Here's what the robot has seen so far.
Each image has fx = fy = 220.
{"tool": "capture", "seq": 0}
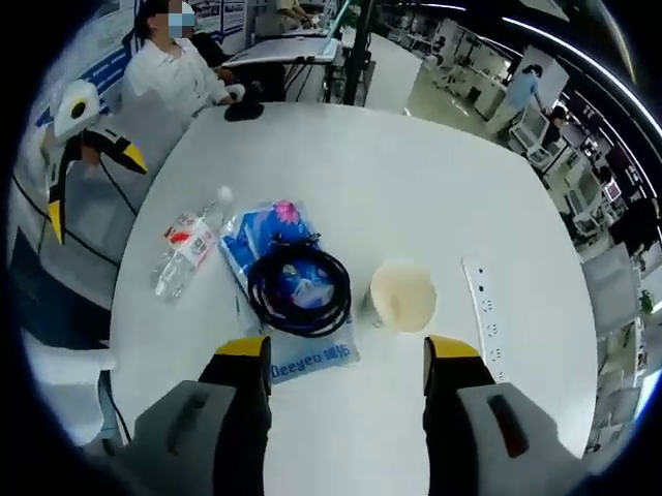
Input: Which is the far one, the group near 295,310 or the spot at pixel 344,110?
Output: spot at pixel 344,110
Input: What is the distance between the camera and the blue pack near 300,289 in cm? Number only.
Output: 21.6
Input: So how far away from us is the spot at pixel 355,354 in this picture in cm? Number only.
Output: 21.3
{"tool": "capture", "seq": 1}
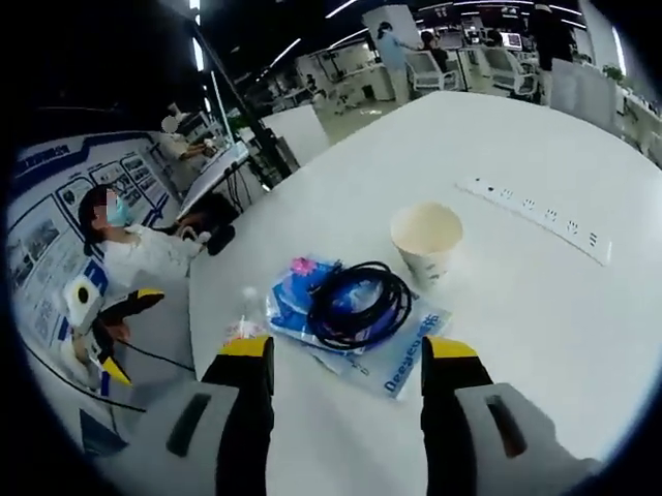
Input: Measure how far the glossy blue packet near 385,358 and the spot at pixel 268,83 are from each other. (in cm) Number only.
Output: 582.1
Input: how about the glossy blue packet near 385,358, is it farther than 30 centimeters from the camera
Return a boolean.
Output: False
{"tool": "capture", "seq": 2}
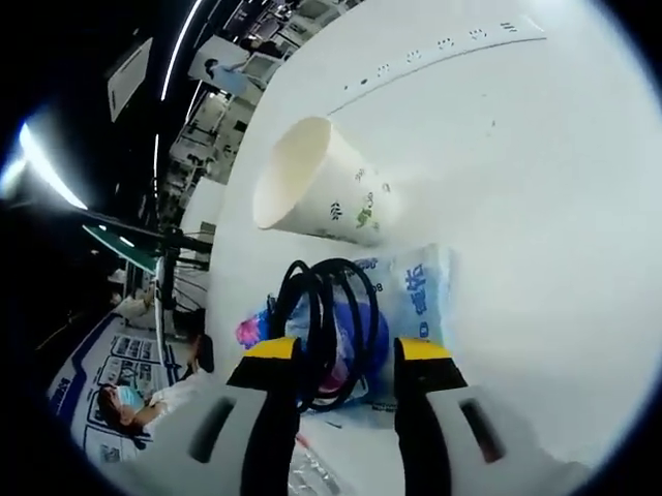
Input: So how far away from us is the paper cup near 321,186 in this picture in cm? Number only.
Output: 9.7
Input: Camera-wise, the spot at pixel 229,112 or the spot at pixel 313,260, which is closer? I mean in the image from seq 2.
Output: spot at pixel 313,260
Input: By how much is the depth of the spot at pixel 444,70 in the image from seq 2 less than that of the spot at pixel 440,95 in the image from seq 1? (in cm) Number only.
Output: 55.9
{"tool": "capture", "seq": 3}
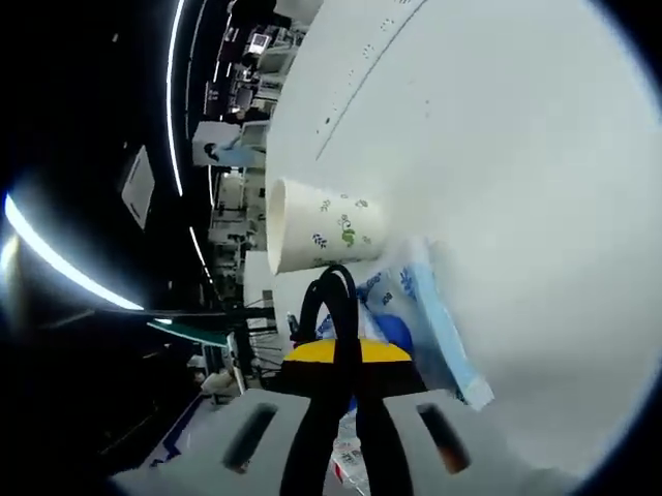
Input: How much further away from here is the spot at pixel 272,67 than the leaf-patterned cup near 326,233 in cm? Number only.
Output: 167.0
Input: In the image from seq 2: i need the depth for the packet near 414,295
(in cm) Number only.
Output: 11.5
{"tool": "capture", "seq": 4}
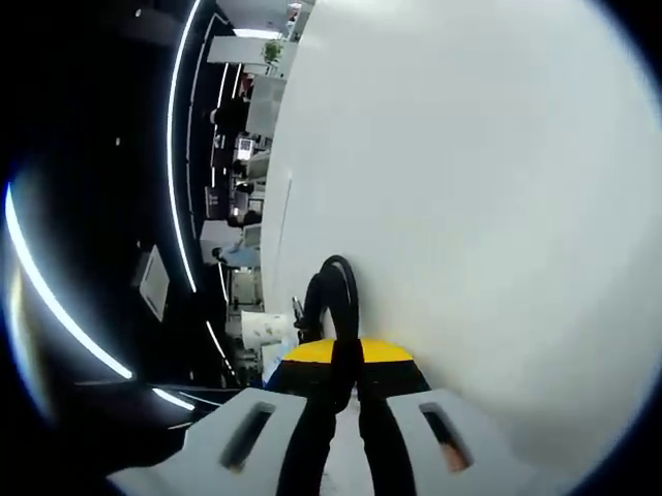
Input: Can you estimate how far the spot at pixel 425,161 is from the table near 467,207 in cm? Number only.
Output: 2.8
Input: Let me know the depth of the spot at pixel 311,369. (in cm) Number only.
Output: 7.5
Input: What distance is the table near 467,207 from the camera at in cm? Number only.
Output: 6.3
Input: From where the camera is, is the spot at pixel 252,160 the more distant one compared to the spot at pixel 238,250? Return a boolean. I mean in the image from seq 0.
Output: True
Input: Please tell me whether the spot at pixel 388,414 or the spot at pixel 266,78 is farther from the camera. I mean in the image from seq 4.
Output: spot at pixel 266,78
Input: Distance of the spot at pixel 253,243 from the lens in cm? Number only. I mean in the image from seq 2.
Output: 31.9
